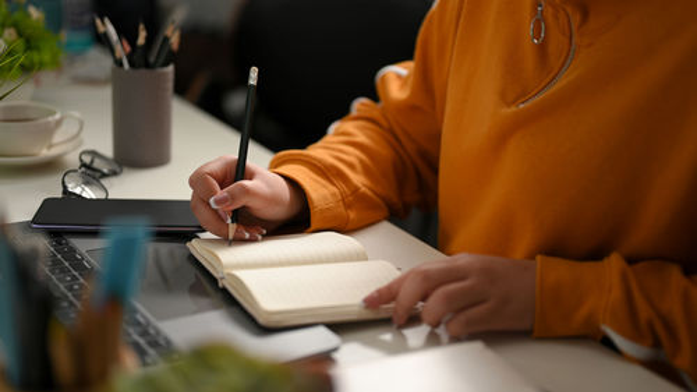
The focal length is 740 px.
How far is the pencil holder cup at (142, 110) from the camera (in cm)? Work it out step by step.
Edges: (142, 68), (142, 168)
Physical span across the view ≈ 13.4 cm
Span in pixels = 168 - 68 = 100 px
Depth = focal length · physical span / span in pixels = 740 · 13.4 / 100 = 99.2 cm
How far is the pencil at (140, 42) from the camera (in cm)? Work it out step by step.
Edges: (142, 23), (138, 68)
Physical span across the view ≈ 6.0 cm
Span in pixels = √((142 - 138)² + (68 - 23)²) = 45 px
Depth = focal length · physical span / span in pixels = 740 · 6.0 / 45 = 98.7 cm
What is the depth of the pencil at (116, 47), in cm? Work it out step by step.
Edges: (106, 17), (126, 70)
Physical span across the view ≈ 7.5 cm
Span in pixels = √((126 - 106)² + (70 - 17)²) = 57 px
Depth = focal length · physical span / span in pixels = 740 · 7.5 / 57 = 97.4 cm
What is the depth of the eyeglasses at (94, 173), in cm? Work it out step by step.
Edges: (64, 172), (121, 172)
Physical span across the view ≈ 7.1 cm
Span in pixels = 121 - 64 = 57 px
Depth = focal length · physical span / span in pixels = 740 · 7.1 / 57 = 92.2 cm
